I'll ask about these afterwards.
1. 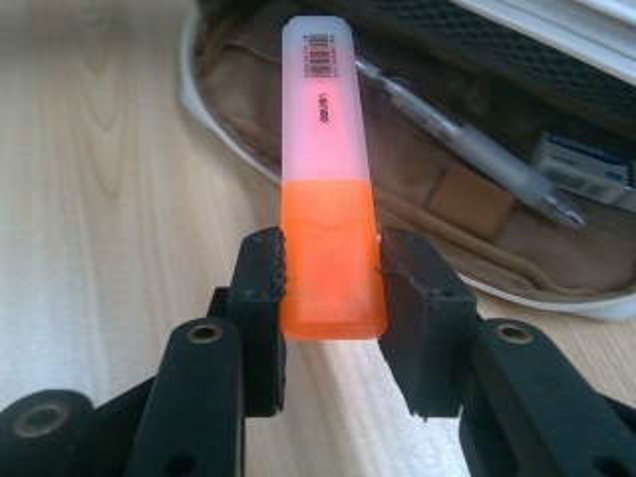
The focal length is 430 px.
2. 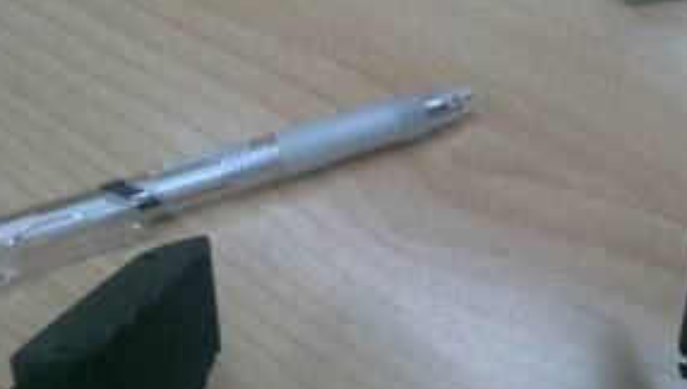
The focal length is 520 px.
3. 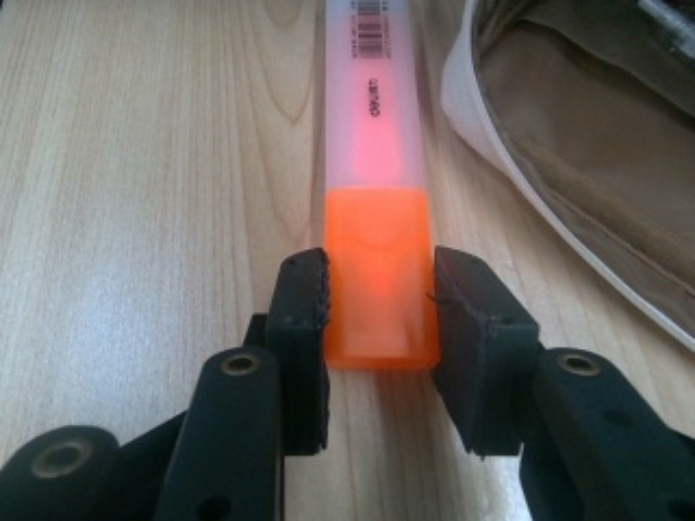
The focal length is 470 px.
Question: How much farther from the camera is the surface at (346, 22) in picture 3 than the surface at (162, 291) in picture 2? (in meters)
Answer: 0.059 meters

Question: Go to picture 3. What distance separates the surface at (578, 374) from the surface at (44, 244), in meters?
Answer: roughly 0.128 meters

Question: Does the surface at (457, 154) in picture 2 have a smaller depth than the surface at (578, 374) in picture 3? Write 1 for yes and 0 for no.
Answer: 0

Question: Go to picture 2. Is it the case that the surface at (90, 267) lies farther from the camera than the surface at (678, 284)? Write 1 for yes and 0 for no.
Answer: 1

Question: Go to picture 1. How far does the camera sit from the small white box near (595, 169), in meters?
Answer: roughly 0.171 meters

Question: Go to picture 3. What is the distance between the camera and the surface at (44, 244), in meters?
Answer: roughly 0.123 meters

